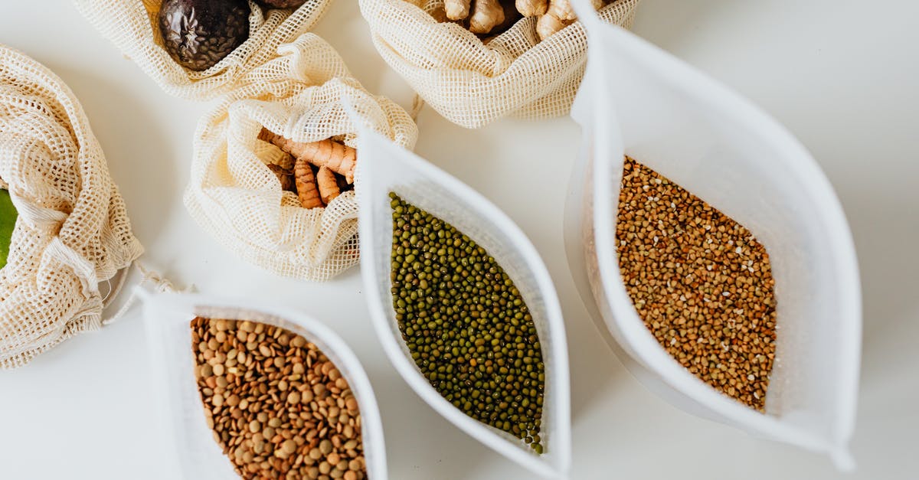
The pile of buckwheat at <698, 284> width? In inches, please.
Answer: About 2.5 inches.
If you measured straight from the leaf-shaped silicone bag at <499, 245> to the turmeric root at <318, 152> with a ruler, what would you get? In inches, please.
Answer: About 3.9 inches apart.
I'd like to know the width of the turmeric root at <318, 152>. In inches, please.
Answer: It's about 0.5 inches across.
